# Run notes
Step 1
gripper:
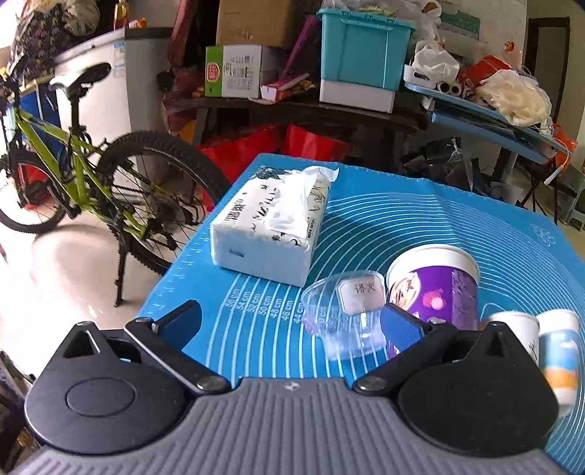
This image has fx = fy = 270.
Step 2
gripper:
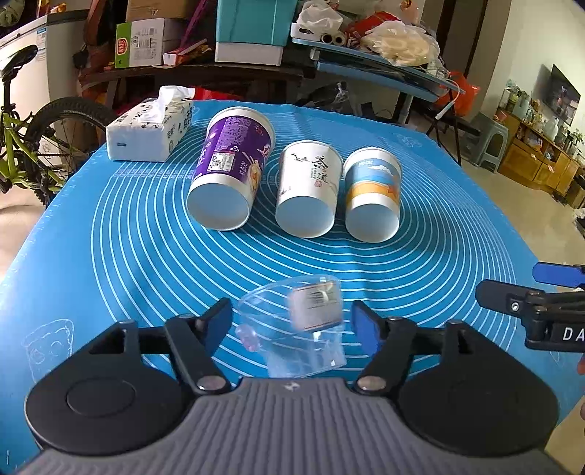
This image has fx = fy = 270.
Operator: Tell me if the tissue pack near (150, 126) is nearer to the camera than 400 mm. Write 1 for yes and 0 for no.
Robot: 1
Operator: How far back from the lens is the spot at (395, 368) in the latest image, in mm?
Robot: 65 mm
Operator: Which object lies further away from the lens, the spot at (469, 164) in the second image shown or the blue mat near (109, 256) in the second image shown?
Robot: the spot at (469, 164) in the second image shown
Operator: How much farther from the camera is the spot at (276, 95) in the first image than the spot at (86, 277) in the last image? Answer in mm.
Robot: 656 mm
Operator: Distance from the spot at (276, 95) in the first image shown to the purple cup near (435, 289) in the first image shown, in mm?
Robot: 852 mm
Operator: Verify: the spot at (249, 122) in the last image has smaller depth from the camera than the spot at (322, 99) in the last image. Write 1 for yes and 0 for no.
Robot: 1
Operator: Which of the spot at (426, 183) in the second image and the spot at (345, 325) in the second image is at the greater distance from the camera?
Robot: the spot at (426, 183) in the second image
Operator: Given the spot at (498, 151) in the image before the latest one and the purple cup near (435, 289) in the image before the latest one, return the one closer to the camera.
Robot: the purple cup near (435, 289) in the image before the latest one
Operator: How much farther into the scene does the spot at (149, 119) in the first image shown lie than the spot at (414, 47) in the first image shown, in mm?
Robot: 304 mm
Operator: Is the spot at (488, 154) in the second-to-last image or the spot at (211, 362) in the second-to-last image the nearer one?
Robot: the spot at (211, 362) in the second-to-last image
